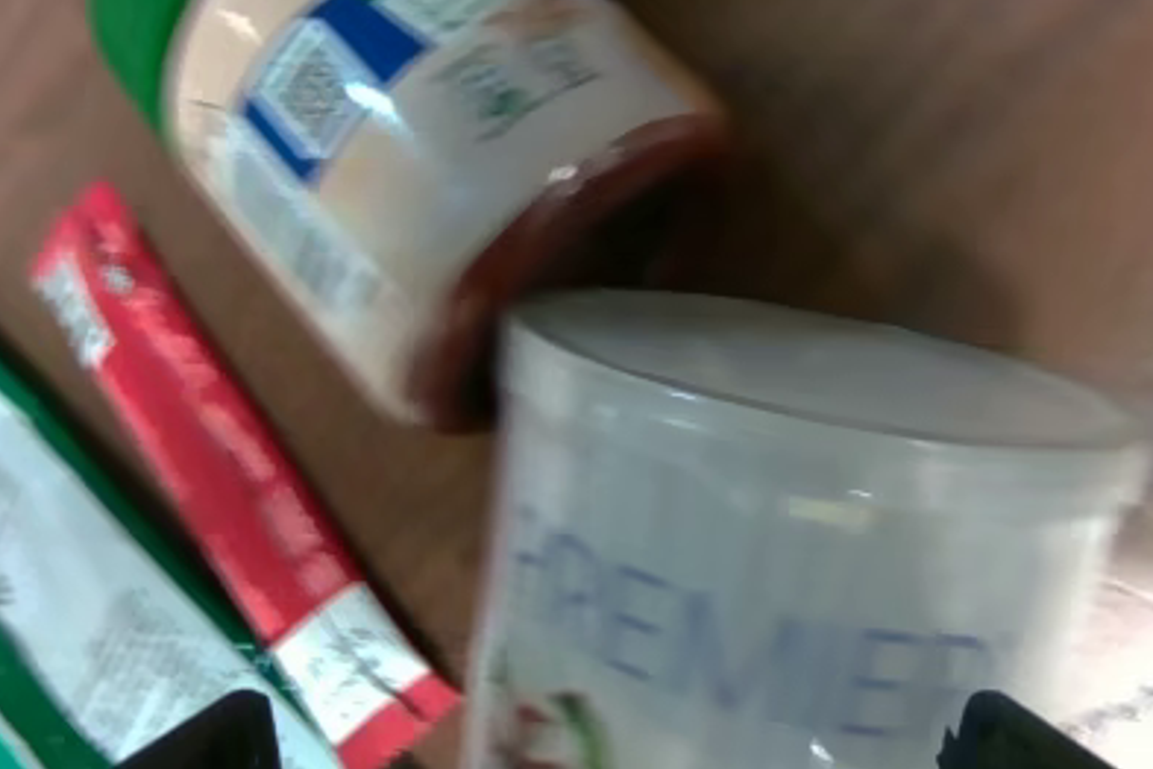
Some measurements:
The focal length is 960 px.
Input: Suppose the jar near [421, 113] and the packet near [376, 697] were shifted, keeping their distances from the camera, so it looked straight through both. Which would be at the back, the jar or the packet near [376, 697]?
Output: the packet
Input: If something moved straight from the lens to each object at the same pace, which trip, to the jar or the packet near [376, 697], would be slower?
Output: the packet
Input: If the image is split into two equal columns numbered 0 and 1 from the right, which holds the packet near [376, 697], column 1 or column 0?
Output: column 1
Input: If the photo were flipped upside down, which of the packet near [376, 697] or the jar would end up nearer the bottom edge?
Output: the jar
